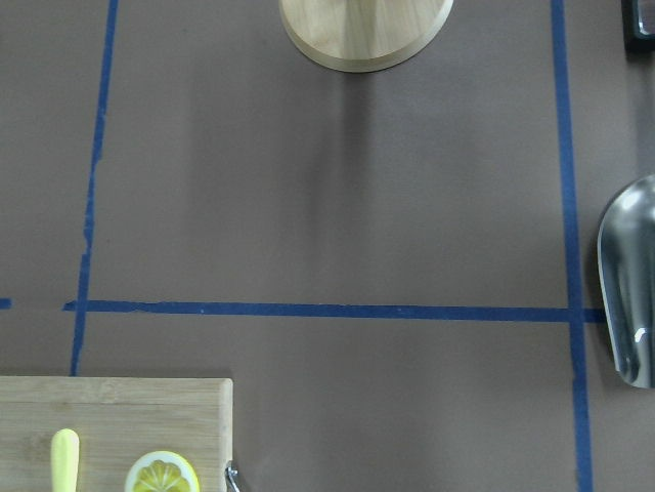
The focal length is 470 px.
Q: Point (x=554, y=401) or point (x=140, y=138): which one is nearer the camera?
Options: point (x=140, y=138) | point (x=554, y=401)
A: point (x=554, y=401)
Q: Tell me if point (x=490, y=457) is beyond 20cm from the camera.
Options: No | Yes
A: Yes
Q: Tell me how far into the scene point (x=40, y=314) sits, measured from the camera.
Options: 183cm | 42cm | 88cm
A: 42cm
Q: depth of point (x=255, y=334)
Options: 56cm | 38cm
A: 38cm
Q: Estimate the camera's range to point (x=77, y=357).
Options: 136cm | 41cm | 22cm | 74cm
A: 41cm
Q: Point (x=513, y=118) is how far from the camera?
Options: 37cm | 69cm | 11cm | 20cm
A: 37cm
